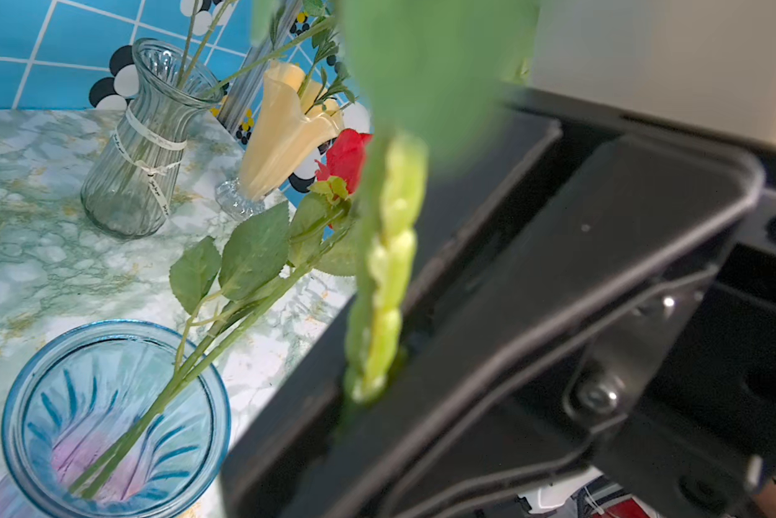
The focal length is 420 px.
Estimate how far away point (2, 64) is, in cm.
52.5
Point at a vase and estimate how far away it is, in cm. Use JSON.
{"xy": [126, 190], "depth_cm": 50.4}
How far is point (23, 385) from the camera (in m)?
0.184
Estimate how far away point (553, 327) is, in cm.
5.5
